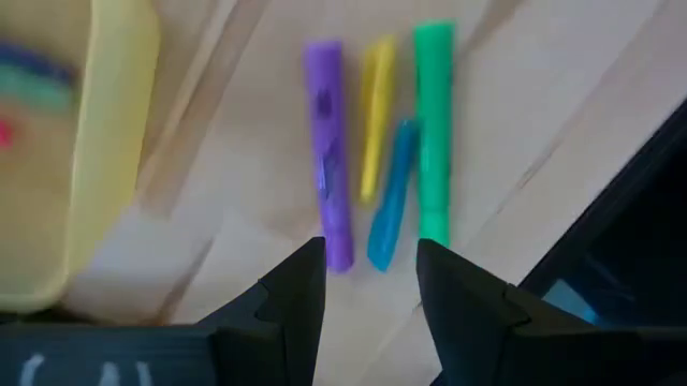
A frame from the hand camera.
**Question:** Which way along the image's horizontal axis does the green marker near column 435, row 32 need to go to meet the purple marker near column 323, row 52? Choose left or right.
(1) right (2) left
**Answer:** (2)

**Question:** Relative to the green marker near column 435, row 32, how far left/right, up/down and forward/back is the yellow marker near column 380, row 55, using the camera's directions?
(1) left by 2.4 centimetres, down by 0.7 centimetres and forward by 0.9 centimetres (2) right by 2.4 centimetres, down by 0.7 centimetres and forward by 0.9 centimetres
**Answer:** (1)

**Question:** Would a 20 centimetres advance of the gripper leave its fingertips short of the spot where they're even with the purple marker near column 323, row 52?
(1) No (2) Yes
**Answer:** (1)

